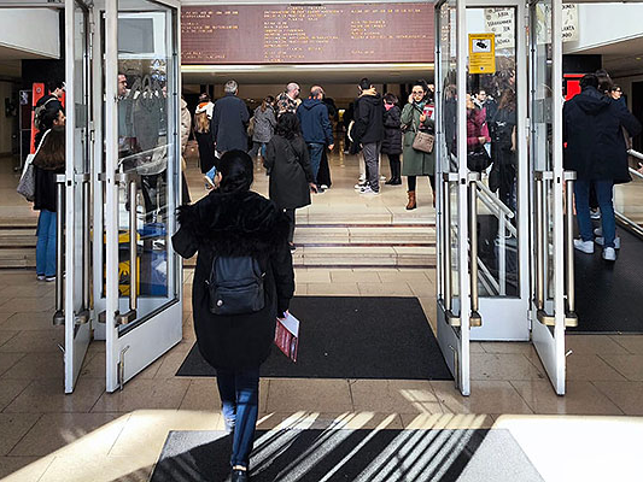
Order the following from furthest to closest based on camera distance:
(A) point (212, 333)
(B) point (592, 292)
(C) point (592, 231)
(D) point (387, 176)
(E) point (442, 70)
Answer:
(D) point (387, 176) > (C) point (592, 231) > (B) point (592, 292) > (E) point (442, 70) > (A) point (212, 333)

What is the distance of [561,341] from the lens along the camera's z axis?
3.75m

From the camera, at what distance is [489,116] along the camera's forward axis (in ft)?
15.2

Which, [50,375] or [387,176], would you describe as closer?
[50,375]

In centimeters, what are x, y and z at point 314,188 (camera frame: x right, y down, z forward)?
(-8, -61, 853)

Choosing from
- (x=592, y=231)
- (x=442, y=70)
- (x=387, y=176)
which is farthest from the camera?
(x=387, y=176)

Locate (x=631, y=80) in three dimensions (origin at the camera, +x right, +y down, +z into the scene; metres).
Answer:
(7.17, -3.73, 17.15)

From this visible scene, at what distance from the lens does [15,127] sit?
21.4 meters

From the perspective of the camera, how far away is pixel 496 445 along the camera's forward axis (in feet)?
10.2

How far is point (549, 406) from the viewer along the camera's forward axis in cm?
357

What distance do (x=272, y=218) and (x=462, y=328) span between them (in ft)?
4.68

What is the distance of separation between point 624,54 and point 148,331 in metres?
10.4

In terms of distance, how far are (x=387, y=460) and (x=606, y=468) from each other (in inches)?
33.2

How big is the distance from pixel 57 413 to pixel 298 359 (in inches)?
55.2

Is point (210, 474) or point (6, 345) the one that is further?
point (6, 345)

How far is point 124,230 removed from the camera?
4129 millimetres

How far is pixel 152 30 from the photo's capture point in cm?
443

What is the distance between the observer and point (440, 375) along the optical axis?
4033mm

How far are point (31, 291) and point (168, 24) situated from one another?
275 cm

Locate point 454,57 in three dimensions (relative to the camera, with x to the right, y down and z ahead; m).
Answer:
(0.72, -1.00, 4.03)

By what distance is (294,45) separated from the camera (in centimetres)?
1245

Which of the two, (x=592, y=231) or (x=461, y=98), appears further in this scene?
(x=592, y=231)

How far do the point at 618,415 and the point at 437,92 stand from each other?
2177mm
